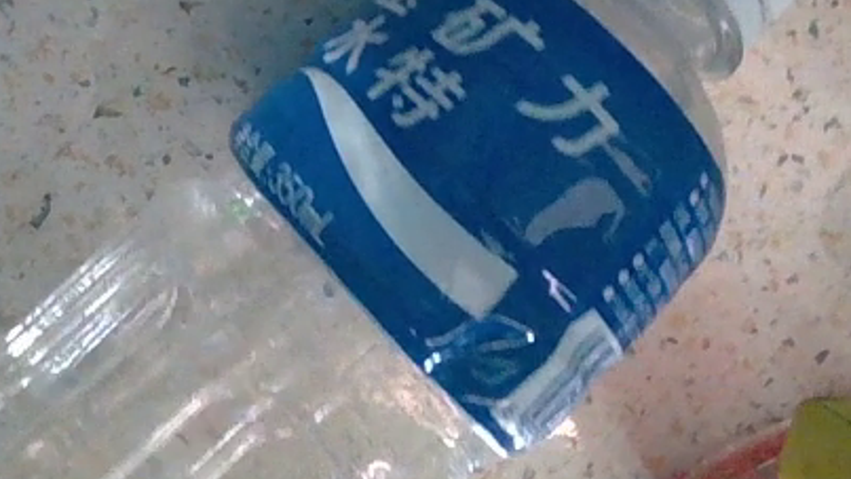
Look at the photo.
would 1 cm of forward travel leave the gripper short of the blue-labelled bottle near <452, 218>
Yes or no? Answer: Yes
